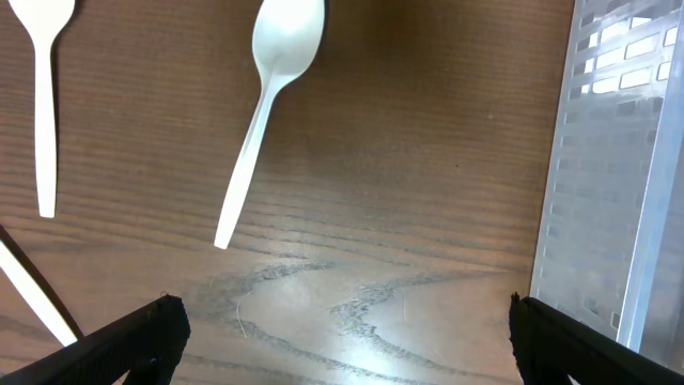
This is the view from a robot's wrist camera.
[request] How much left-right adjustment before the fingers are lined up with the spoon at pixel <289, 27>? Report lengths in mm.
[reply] 31 mm to the left
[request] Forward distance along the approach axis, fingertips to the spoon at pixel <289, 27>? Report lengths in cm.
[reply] 14.9 cm
